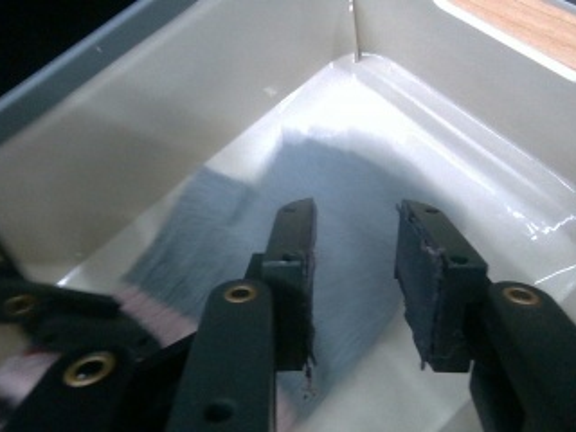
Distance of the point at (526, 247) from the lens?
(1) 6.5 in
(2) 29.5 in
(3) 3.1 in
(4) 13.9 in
(1) 6.5 in
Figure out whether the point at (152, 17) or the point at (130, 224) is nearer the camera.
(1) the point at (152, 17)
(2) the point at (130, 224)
(1) the point at (152, 17)
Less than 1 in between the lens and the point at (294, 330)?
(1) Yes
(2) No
(2) No
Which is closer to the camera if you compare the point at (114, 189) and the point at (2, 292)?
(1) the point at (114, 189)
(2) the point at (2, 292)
(2) the point at (2, 292)
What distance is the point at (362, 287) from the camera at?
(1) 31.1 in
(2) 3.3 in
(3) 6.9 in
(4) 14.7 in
(3) 6.9 in
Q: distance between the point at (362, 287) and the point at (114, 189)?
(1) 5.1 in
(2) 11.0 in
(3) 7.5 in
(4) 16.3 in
(1) 5.1 in
